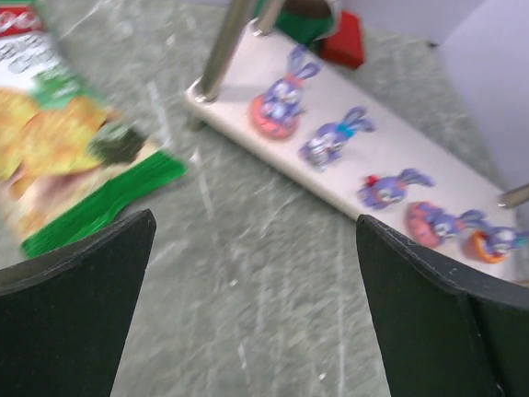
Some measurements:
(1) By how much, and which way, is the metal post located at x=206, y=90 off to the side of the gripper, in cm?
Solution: Left 6.7 cm.
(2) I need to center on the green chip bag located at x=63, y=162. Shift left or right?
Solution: Left.
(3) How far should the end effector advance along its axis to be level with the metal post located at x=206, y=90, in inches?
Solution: 10.1 in.
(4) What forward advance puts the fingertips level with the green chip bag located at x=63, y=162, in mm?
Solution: 131 mm.
